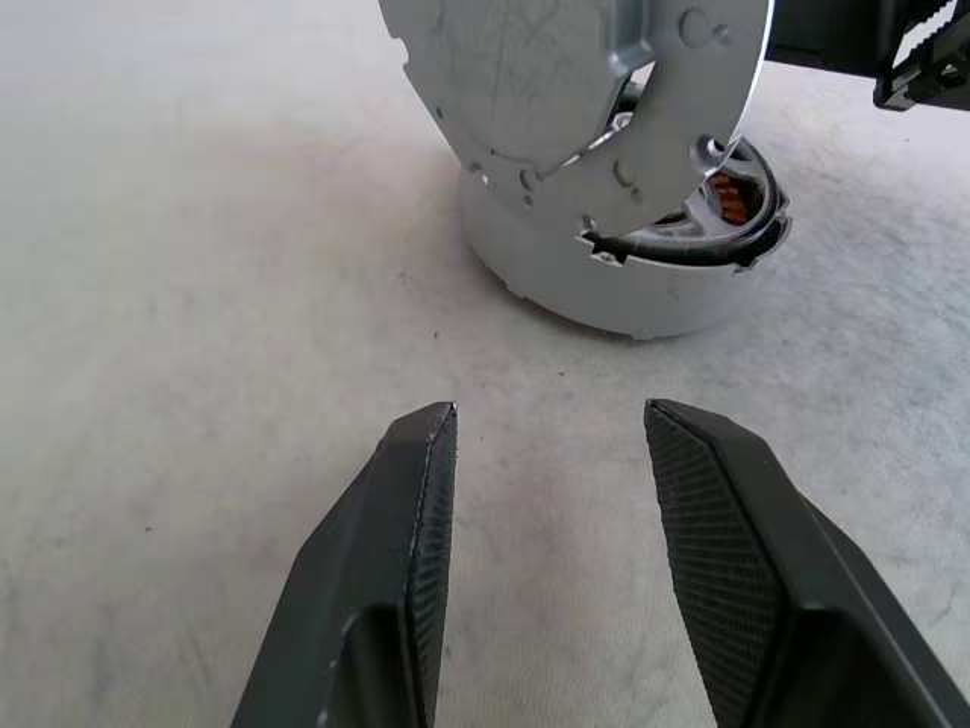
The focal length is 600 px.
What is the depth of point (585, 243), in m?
0.12
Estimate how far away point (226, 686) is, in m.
0.09
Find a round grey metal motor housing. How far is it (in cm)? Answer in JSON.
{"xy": [655, 281], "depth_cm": 12.8}
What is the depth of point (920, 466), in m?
0.13
